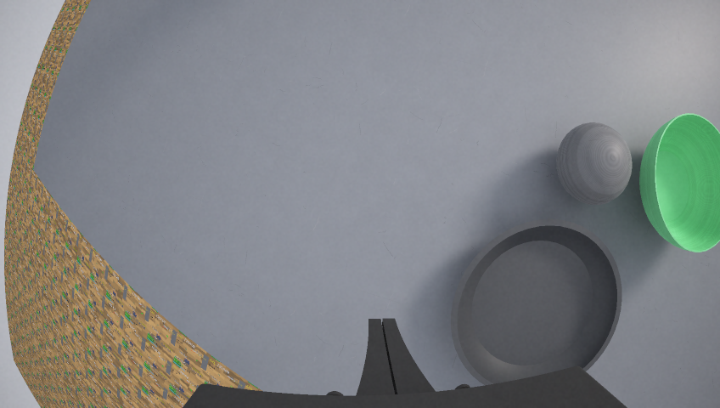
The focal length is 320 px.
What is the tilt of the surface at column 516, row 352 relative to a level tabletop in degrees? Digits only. 0
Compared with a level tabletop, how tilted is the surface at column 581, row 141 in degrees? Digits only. 50
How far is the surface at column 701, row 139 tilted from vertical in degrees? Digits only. 19
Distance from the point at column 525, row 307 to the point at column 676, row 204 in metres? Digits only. 0.162
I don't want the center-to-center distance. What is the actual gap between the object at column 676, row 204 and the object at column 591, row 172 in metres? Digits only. 0.013
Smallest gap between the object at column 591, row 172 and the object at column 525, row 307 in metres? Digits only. 0.015
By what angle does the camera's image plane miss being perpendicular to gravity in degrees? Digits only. 14
